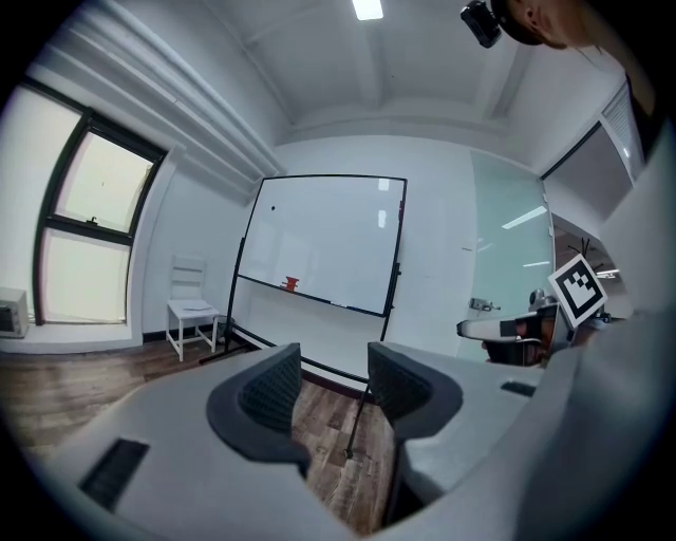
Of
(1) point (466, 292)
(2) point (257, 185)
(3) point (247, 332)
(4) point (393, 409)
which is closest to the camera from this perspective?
(4) point (393, 409)

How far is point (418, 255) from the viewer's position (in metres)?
1.165

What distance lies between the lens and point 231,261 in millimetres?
1735

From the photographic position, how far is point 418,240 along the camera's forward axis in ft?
3.860

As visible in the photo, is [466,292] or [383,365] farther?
[466,292]

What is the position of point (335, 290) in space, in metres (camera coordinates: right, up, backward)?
(-0.010, -0.143, -0.994)

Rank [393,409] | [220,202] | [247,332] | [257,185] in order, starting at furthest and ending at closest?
1. [257,185]
2. [220,202]
3. [247,332]
4. [393,409]

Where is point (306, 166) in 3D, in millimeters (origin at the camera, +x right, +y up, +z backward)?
(-332, 1116, -1582)

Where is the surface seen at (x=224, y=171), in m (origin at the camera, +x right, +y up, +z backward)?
(-1.240, 1.057, -1.395)

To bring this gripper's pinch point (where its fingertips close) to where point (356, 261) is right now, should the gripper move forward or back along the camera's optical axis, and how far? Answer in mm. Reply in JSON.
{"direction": "forward", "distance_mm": 871}

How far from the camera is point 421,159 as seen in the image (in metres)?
1.235

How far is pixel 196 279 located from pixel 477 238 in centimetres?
262.0

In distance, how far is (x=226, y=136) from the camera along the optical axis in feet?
3.458

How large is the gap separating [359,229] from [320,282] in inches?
16.64

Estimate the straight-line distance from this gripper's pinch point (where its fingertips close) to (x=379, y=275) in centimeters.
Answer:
86.0

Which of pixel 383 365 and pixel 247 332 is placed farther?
pixel 247 332

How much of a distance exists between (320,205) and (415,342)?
1.244m

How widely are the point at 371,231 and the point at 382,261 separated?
20.1cm

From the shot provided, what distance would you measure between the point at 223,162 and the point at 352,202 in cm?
153.1

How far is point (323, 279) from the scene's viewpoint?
40.24 inches

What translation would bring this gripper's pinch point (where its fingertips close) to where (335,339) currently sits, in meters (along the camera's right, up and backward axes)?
(-0.021, -0.550, -1.151)

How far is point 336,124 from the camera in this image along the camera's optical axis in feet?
5.516

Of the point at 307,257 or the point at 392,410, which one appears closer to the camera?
the point at 392,410

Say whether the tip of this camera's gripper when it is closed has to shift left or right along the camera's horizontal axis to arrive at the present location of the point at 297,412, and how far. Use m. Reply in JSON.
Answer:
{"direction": "left", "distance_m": 0.288}

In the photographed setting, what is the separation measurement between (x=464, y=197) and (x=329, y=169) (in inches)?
51.14

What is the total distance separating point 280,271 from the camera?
1.117 meters

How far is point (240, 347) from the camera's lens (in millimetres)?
1425
